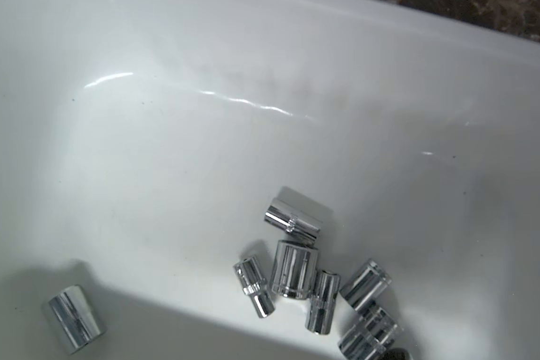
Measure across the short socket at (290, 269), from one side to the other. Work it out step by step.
Physical size ≈ 1.9 cm
Opposite edges: (273, 266), (315, 274)
Apparent size = √((315 - 273)² + (274 - 266)²) = 43 px
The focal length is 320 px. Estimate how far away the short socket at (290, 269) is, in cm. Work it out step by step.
Distance from the camera = focal length · physical size / apparent size = 320 · 1.9 / 43 = 14.1 cm
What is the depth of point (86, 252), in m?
0.16
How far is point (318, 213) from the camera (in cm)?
14.9
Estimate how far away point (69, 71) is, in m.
0.14
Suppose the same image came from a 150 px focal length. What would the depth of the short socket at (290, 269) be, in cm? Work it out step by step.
Distance from the camera = focal length · physical size / apparent size = 150 · 1.9 / 43 = 6.6 cm
